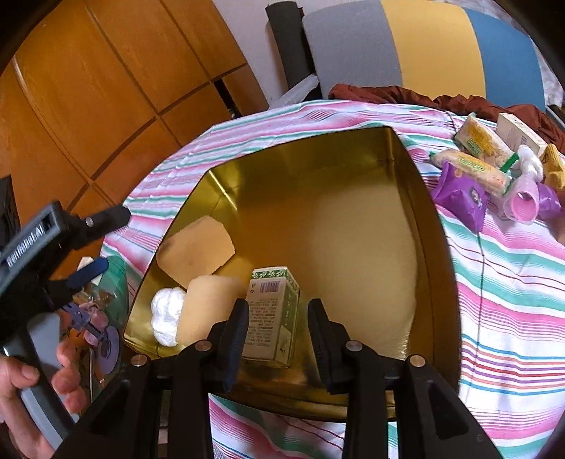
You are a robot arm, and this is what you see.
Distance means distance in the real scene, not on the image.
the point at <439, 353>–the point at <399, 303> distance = 5.5 cm
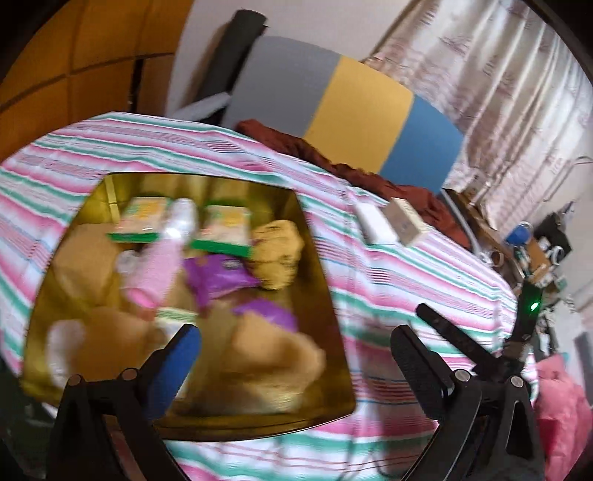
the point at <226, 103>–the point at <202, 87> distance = 22.8 cm
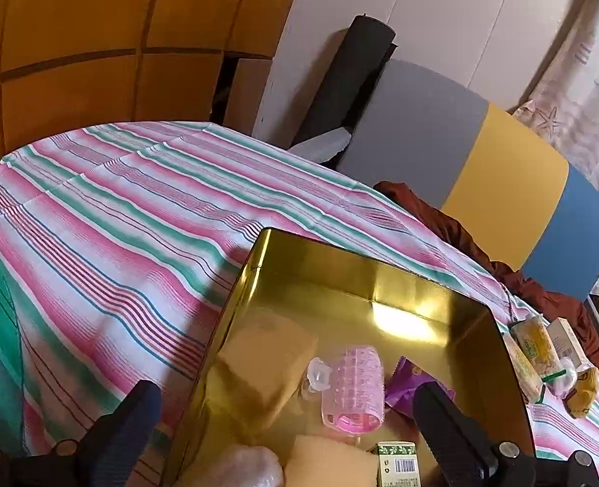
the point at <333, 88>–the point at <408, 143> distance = 35.2 cm
